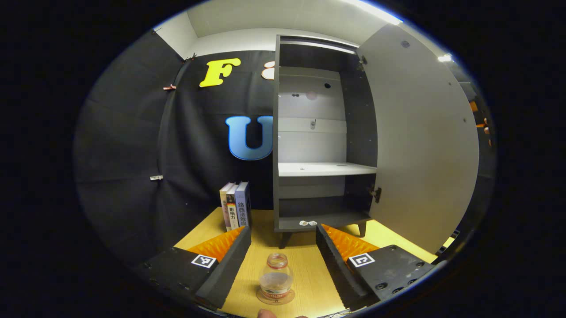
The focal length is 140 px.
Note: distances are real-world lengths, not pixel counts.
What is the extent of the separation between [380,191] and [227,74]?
1.144 meters

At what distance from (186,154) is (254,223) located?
0.650m

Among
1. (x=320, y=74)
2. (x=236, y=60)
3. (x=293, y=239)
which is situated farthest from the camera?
(x=236, y=60)

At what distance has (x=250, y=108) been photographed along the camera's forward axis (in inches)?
32.15

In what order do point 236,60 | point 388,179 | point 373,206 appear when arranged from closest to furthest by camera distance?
point 388,179 < point 373,206 < point 236,60

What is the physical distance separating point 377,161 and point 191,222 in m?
1.221

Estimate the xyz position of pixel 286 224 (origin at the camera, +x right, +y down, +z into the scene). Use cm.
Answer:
(1.8, 26.7, 46.8)

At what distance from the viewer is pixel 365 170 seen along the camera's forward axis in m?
0.413

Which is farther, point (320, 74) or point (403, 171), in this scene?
point (320, 74)

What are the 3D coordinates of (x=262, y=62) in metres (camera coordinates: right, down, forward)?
(-0.141, -0.830, 0.805)

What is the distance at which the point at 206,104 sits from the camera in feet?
2.524

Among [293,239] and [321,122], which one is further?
[321,122]

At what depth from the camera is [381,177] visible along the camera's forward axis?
0.395m

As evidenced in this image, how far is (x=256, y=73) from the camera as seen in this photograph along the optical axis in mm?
803

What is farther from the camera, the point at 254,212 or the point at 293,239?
the point at 254,212

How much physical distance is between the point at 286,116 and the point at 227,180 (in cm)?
55.8

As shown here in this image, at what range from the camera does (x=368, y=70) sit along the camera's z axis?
373 mm

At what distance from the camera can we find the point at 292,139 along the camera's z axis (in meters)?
0.678

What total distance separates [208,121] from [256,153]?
39.4 centimetres

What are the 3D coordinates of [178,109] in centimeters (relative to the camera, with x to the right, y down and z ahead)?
(-71.9, -40.5, 73.3)

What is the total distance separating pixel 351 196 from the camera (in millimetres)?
601

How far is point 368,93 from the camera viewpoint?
0.433 m

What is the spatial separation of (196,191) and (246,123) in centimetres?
60.9
